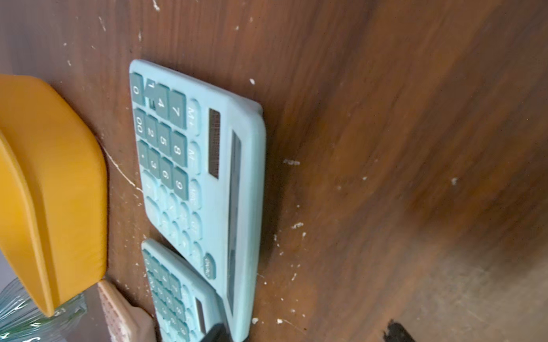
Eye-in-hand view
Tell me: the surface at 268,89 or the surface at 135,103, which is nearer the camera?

the surface at 268,89

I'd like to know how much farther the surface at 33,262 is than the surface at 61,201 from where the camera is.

11.9 centimeters

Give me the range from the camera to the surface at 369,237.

12.7 centimeters

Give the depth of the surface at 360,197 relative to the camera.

12.5 centimeters

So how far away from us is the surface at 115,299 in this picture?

33.2 centimeters

